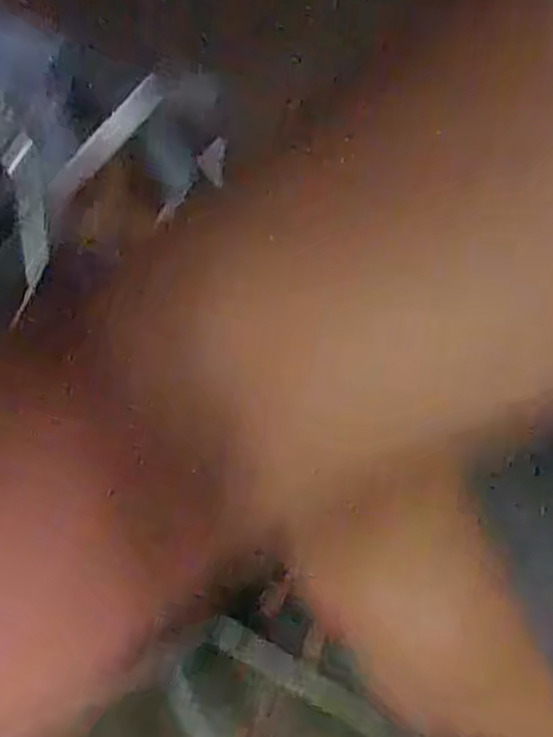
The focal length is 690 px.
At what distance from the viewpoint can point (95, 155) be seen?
83.8 centimetres

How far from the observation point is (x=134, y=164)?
85.0cm

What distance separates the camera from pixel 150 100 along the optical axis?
803 millimetres

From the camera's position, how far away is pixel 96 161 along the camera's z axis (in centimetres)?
84.2

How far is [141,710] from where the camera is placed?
2.087 ft

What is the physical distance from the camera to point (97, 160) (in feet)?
2.760

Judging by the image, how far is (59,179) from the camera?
33.34 inches
